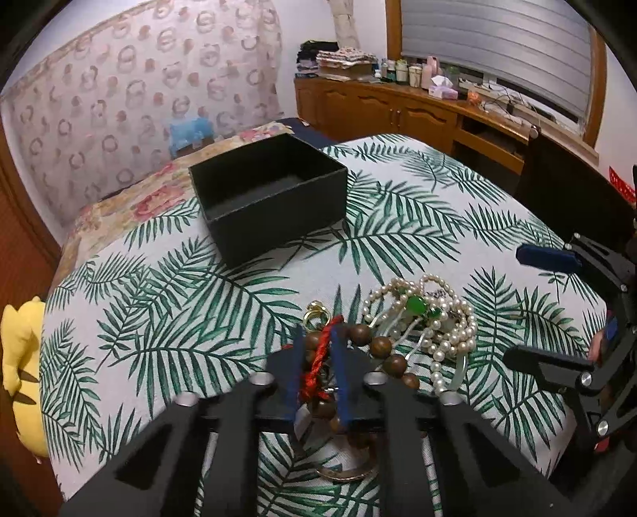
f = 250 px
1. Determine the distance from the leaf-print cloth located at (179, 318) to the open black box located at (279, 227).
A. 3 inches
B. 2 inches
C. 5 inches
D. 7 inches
C
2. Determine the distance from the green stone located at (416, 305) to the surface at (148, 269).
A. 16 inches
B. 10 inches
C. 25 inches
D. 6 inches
B
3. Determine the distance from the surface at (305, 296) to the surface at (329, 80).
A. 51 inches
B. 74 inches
B
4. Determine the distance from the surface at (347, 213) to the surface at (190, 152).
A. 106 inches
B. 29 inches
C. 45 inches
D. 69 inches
D
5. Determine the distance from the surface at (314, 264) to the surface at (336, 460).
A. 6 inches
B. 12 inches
A
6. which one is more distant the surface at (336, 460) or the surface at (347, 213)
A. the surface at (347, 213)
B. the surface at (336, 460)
A
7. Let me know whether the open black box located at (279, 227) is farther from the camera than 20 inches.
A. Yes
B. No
B
